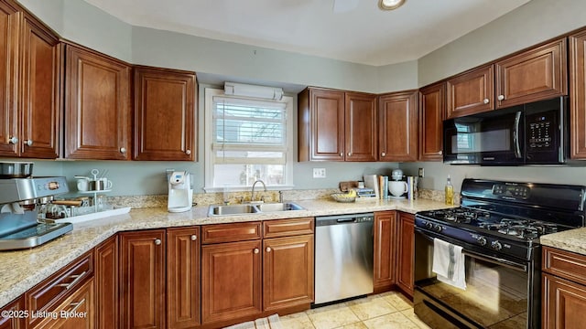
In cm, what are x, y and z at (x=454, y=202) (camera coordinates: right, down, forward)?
(170, 40, 253)

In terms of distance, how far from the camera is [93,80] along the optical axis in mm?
1814

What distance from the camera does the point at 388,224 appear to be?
2426mm

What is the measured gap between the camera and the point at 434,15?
1970 millimetres

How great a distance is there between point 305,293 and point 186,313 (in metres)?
0.99

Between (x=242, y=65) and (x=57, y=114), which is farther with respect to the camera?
(x=242, y=65)

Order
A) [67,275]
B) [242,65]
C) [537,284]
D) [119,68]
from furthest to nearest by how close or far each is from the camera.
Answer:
[242,65], [119,68], [537,284], [67,275]

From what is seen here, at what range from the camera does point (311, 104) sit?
2574mm

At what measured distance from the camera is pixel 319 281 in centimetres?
222

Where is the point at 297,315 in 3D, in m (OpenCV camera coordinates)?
(0.04, 1.36, 2.17)

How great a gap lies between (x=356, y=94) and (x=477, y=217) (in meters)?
1.64

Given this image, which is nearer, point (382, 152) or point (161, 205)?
point (161, 205)

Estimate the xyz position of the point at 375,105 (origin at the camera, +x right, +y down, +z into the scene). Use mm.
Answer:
(965, -688, 2811)

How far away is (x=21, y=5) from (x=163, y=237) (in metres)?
1.58

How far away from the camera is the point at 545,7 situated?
1.68 metres

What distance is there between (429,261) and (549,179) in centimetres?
110

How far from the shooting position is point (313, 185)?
2.91 meters

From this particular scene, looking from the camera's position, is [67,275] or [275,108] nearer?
[67,275]

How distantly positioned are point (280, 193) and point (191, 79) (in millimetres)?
1426

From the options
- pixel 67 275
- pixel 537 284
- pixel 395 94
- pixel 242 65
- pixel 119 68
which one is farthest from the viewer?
pixel 395 94

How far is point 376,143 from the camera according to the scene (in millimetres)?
2801

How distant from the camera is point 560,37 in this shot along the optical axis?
1590 millimetres

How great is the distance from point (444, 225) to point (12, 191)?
2576 millimetres
